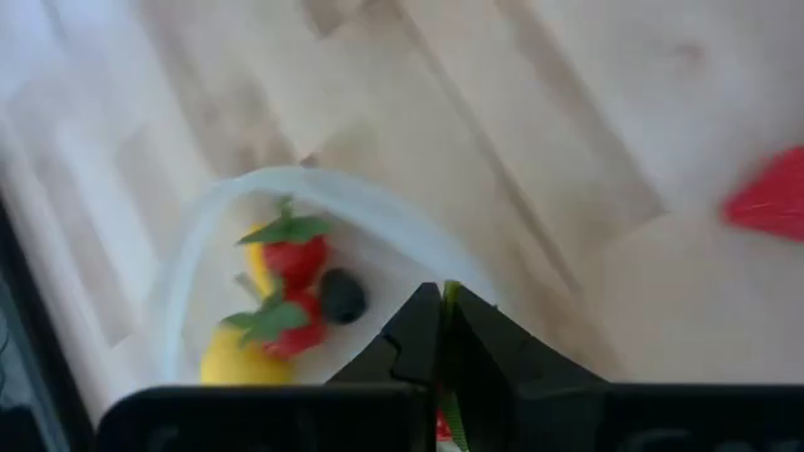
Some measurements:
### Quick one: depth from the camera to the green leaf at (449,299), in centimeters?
9.6

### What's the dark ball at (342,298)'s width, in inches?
0.8

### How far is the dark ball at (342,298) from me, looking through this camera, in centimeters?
18.4

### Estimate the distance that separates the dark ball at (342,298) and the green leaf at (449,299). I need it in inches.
3.8

